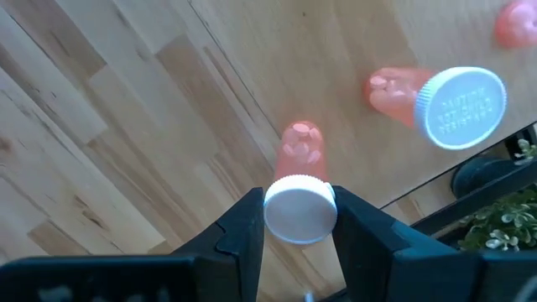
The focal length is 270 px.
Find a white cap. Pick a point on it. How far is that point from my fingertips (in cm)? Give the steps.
Where the fingertips would meet: at (300, 197), depth ≈ 10.9 cm
White cap: at (461, 101), depth ≈ 8.3 cm
Ahead = object depth − fingertip depth = 8.3 − 10.9 = -2.6 cm
Right of the fingertips ≈ 4.7 cm
Down from the fingertips ≈ -3.4 cm
Straight-line distance = √(ahead² + right² + down²) = √((-2.6)² + 4.7² + (-3.4)²) = 6.4 cm
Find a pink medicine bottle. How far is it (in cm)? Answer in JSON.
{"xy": [299, 205], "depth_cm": 9.1}
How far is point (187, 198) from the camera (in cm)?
32.1
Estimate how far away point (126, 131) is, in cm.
28.9
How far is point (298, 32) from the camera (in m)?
0.132
